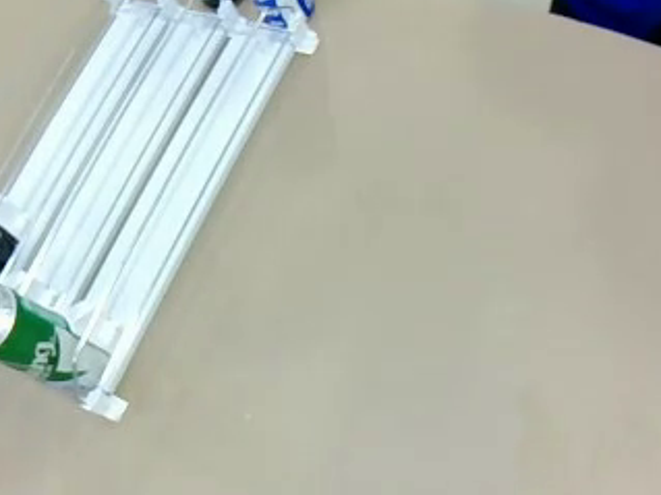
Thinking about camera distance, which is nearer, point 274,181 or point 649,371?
point 649,371

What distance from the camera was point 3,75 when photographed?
0.774 m

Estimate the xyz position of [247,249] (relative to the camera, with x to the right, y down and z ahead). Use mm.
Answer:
(-67, 1, 610)

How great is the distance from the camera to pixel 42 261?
0.652m

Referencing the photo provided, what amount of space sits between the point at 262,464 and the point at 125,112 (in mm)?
359

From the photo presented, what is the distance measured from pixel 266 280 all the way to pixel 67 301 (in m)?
0.180

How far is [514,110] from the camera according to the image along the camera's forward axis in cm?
59.7

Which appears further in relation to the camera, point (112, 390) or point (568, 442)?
point (112, 390)

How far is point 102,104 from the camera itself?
70.5cm

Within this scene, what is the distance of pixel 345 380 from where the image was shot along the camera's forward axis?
21.61 inches

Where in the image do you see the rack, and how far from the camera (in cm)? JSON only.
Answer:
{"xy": [135, 137], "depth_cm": 67.7}

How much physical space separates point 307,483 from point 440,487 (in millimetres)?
96

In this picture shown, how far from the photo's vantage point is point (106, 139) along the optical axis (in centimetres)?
68.7

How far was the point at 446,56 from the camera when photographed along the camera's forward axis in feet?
2.074

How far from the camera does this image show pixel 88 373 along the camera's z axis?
57.0cm

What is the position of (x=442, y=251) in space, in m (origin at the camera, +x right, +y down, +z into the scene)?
(0.085, 0.003, 0.568)

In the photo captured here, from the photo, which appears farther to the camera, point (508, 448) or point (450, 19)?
point (450, 19)

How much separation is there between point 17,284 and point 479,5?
486 millimetres
